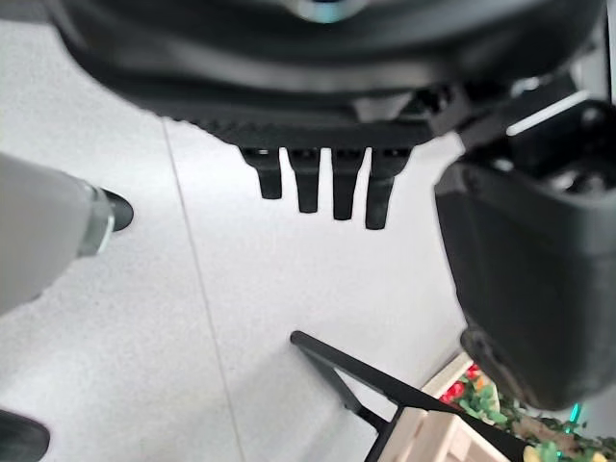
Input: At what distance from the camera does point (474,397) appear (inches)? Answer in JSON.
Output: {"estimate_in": 36.7}
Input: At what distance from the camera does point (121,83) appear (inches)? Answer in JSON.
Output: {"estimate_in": 2.1}
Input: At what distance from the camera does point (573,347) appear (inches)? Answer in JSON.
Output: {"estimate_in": 2.7}
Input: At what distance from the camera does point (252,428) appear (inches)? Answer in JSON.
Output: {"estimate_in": 23.8}
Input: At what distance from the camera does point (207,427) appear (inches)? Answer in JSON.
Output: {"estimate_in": 21.4}
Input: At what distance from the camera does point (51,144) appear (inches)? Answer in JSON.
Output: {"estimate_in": 15.9}
